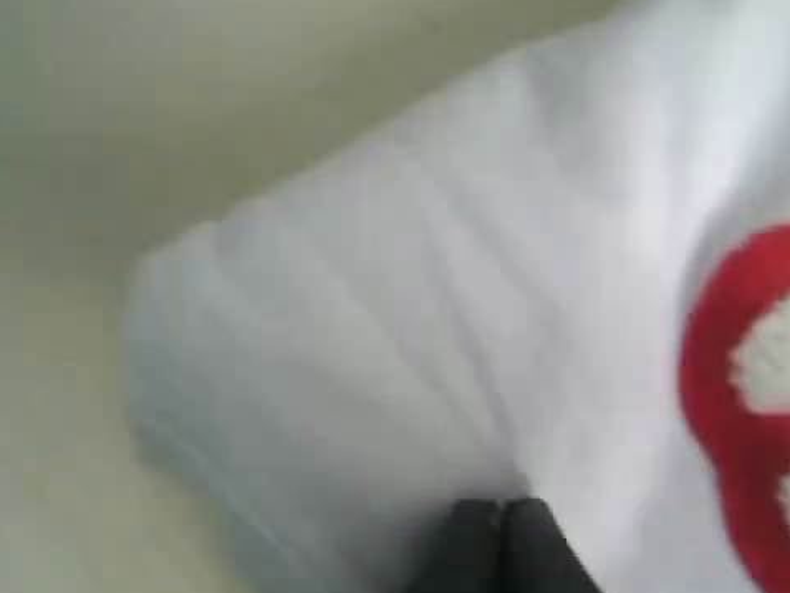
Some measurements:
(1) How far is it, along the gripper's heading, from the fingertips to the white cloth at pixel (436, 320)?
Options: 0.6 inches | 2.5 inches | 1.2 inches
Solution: 0.6 inches
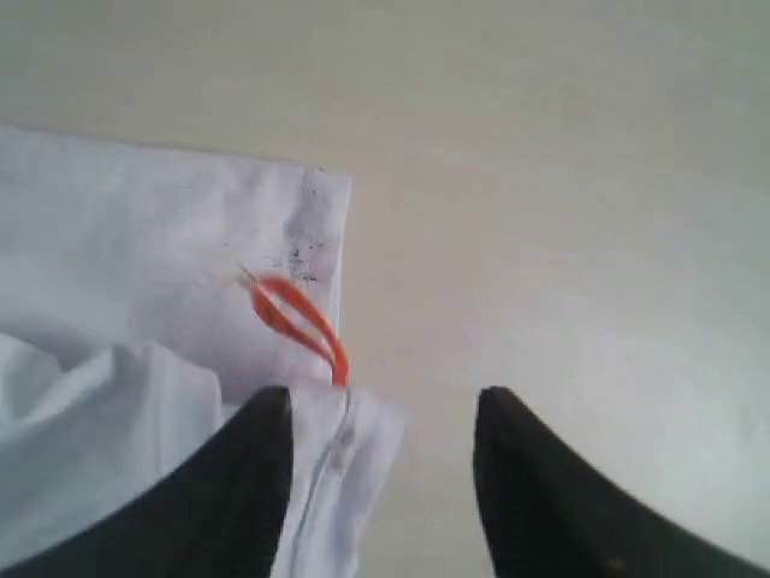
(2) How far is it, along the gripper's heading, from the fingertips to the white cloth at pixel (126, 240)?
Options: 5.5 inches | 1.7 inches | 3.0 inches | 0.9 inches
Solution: 5.5 inches
